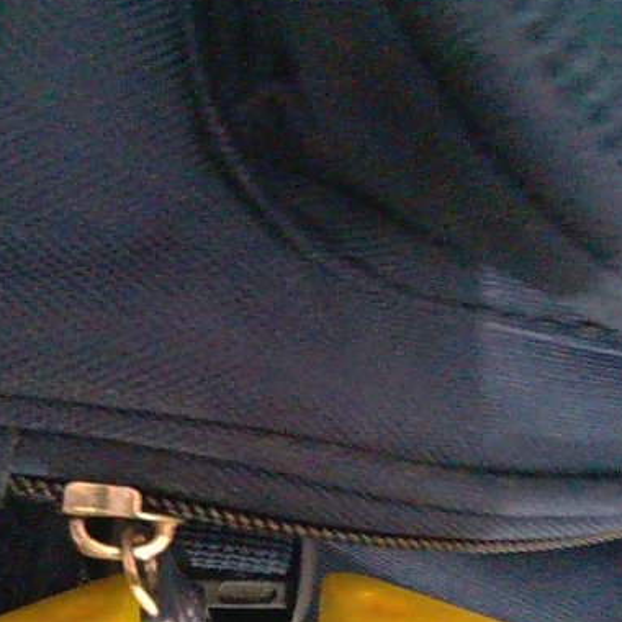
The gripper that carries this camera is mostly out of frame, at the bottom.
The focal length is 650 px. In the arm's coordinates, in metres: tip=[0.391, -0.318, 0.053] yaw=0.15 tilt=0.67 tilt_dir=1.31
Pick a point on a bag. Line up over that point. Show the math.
Bag: pixel (316, 262)
Spot straight below the gripper: (232, 606)
Offset right in the picture ~ 0.004 m
Offset up in the picture ~ 0.045 m
Picture right, in the arm's axes = (cos(yaw), sin(yaw)) = (cos(0.15), sin(0.15)) = (0.989, 0.149)
Picture up, in the arm's axes = (-sin(yaw), cos(yaw)) = (-0.149, 0.989)
Move = offset right * picture right + offset up * picture up = 0.004 * (0.989, 0.149) + 0.045 * (-0.149, 0.989) = (-0.003, 0.045) m
New position = tip + move = (0.391, -0.318) + (-0.003, 0.045) = (0.388, -0.273) m
Length of the move = sqrt((-0.003)**2 + 0.045**2) = 0.045 m
Already lined up (within 0.02 m)? 0.045 >= 0.02, so no
